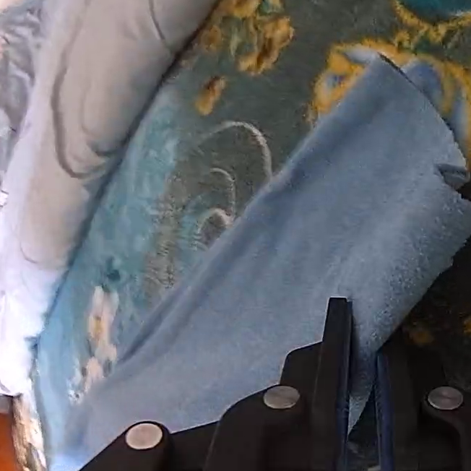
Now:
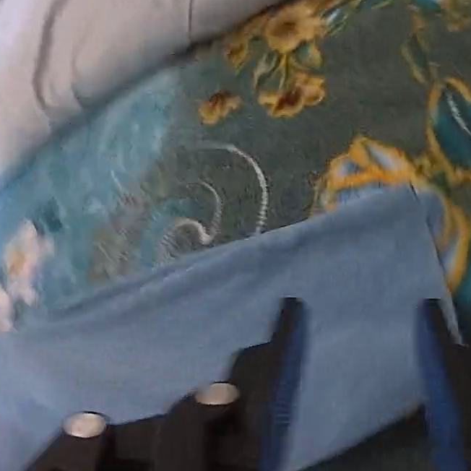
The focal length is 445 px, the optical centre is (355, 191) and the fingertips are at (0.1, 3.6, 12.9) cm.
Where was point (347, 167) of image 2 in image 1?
[330, 82]
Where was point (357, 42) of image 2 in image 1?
out of view
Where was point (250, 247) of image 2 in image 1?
[257, 204]
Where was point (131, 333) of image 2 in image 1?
[183, 344]
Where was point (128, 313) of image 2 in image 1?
[176, 325]
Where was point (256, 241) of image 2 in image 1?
[261, 195]
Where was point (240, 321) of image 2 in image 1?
[271, 286]
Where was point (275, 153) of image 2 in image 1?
[266, 107]
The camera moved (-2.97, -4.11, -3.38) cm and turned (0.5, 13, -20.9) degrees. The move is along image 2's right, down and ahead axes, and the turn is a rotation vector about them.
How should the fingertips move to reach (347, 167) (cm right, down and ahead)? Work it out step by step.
Same point in image 1: (330, 82)
Lens distortion: small
With the camera's turn undone = (330, 82) rotated by (-0.5, -13, 20.9) degrees = (270, 63)
Parallax in y = 63 − 167 = -104 px
Pixels from centre = 63 − 191 = -128 px
Depth = (focal length × move down − pixels from centre × move ahead) ÷ parallax = (445 × (-4.11) − (-128) × (-3.38)) ÷ (-104) = (-1828.95 − 432.64) ÷ (-104) = -2261.59 ÷ (-104) = 21.7 cm
Right of the camera = (x − centre x) × depth ÷ focal length = (347 − 355) × 21.7 ÷ 445 = -0.4 cm
Down from the camera = (y − centre y) × depth ÷ focal length = (167 − 191) × 21.7 ÷ 445 = -1.2 cm
Offset = (right, down, depth) − fingertips = (-0.4, -1.2, 21.7) − (0.1, 3.6, 12.9) = (-0.5, -4.8, 8.8) cm
If I closed now, would that point be between the fingertips? no
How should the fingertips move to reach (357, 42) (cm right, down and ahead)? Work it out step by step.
Same point in image 1: out of view, so can't triangulate
Depth by eye ≈ 24.3 cm
Right of the camera ≈ 0.1 cm
Down from the camera ≈ -8.5 cm
Offset = (right, down, depth) − fingertips = (0.1, -8.5, 24.3) − (0.1, 3.6, 12.9) = (0.0, -12.1, 11.4) cm
If I closed now, would that point be between the fingertips? no
